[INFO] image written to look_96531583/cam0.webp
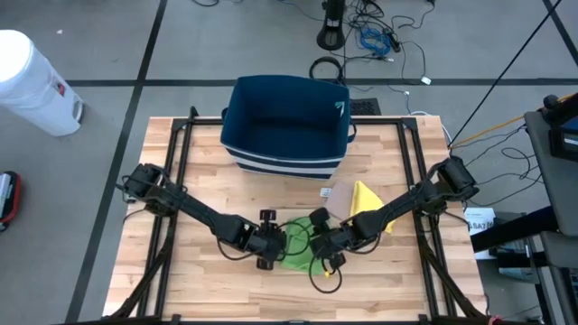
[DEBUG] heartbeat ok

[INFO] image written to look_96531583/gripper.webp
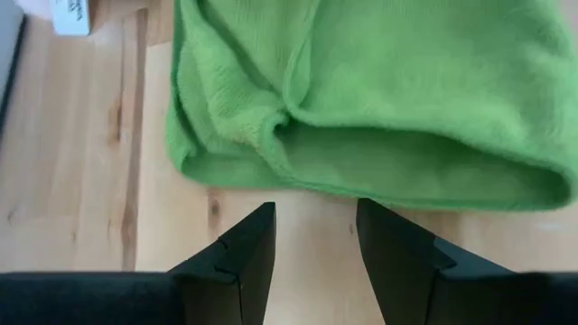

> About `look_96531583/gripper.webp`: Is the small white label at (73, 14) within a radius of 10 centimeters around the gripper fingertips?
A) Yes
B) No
B)
